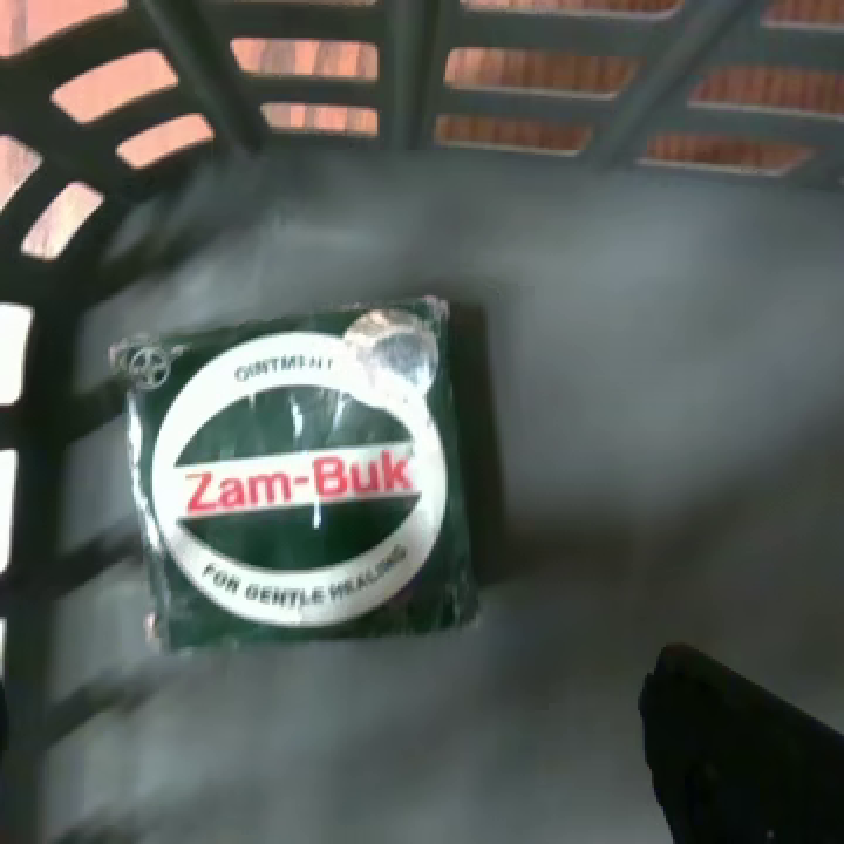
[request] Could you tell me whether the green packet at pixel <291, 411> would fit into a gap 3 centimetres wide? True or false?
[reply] False.
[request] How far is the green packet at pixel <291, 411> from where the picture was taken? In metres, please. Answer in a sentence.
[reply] Relative to the camera, the green packet at pixel <291, 411> sits at a depth of 0.145 metres.
